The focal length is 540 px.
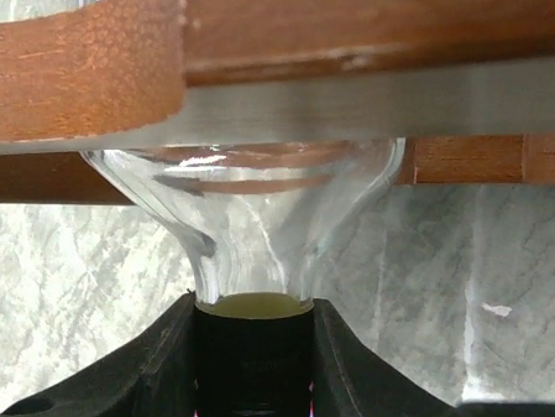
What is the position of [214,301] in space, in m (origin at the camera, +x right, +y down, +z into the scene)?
(-0.014, 0.021, 0.119)

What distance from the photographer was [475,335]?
0.556 ft

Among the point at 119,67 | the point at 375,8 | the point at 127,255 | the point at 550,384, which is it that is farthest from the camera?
the point at 127,255

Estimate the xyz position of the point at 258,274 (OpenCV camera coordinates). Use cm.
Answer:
(-0.4, 1.4, 11.6)

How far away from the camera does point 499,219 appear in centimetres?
16.7

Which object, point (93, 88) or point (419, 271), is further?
point (419, 271)

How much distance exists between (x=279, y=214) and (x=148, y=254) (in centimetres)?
11.5

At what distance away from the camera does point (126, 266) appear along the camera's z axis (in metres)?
0.22

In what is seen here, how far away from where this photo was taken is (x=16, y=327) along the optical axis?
0.792 ft

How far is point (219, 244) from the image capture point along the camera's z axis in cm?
11.6

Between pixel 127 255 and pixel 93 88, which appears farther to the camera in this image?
pixel 127 255

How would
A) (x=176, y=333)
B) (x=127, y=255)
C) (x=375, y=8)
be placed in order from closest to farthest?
(x=375, y=8)
(x=176, y=333)
(x=127, y=255)

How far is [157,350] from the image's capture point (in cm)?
9.5

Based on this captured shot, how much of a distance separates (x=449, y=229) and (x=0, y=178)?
13.3 cm

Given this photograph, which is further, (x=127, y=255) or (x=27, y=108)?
(x=127, y=255)

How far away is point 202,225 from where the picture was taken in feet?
0.38

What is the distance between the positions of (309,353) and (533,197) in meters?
0.09

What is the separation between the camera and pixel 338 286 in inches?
7.31

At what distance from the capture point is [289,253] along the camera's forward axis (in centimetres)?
11.6

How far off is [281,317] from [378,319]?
0.07 m

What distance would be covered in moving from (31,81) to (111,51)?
14 millimetres

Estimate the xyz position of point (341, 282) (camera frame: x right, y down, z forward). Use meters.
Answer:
(0.022, 0.026, 0.185)

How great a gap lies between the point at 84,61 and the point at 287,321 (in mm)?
66
